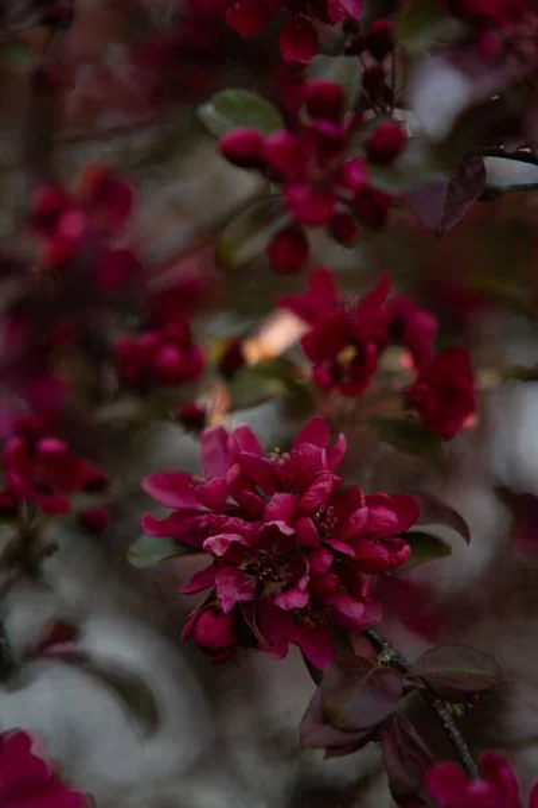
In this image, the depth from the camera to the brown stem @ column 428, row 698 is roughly 37.1 cm.
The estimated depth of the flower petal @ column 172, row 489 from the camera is 40.0 cm.
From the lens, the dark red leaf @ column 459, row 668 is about 36.7 cm away.
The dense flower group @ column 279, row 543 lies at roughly 37.1 cm from the camera.
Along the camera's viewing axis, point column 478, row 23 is 39.7 cm out.
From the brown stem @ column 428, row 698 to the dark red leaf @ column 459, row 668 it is 1.3 cm.
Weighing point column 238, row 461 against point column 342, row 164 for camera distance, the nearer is point column 238, row 461.
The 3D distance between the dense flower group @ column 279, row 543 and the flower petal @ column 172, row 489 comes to 4.4 cm.
